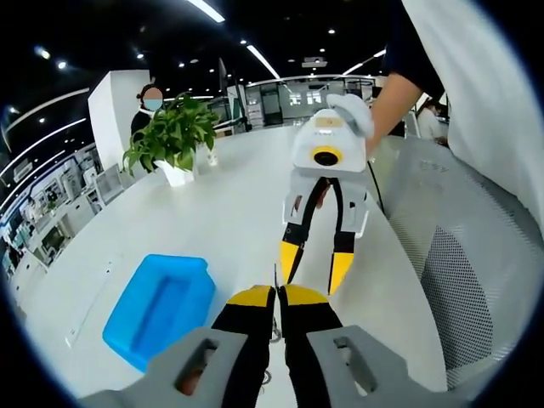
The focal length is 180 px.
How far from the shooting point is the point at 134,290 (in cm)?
17.7

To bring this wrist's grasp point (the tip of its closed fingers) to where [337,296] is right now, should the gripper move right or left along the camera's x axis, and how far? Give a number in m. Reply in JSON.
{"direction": "right", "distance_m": 0.073}

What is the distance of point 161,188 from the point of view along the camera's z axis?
2.170ft

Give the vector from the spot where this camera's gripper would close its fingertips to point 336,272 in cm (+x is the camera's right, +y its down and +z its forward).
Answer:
(5.7, 0.9, 4.7)

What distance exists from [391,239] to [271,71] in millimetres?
6024

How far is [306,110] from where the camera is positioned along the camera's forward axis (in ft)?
17.780

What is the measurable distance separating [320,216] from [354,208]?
159mm

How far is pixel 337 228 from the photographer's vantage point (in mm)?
177

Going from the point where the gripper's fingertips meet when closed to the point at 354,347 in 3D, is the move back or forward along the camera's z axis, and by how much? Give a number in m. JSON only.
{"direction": "back", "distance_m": 0.073}

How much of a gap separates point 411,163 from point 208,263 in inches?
15.98

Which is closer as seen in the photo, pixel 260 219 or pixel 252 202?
pixel 260 219

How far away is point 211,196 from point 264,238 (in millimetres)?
262

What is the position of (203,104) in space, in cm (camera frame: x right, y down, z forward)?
(-26.6, -37.0, 55.1)

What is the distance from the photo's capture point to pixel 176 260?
0.213 m

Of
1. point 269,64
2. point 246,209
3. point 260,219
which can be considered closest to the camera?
point 260,219

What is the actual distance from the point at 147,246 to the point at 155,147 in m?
0.336

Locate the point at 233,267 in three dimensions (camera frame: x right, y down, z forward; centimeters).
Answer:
(-6.5, 9.6, 25.9)

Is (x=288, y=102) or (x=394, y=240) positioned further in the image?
(x=288, y=102)

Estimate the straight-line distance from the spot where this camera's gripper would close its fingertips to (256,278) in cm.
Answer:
13.2

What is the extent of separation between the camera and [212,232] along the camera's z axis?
0.345m

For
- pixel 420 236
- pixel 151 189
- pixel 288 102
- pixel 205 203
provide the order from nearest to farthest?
pixel 420 236 < pixel 205 203 < pixel 151 189 < pixel 288 102

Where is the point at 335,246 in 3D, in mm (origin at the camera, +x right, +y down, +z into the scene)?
(60, 42, 171)

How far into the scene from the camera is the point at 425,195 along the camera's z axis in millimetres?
230

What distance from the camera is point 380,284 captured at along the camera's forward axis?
7.35 inches

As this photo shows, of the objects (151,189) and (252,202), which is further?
(151,189)

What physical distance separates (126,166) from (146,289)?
1.617 ft

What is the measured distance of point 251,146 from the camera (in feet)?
3.283
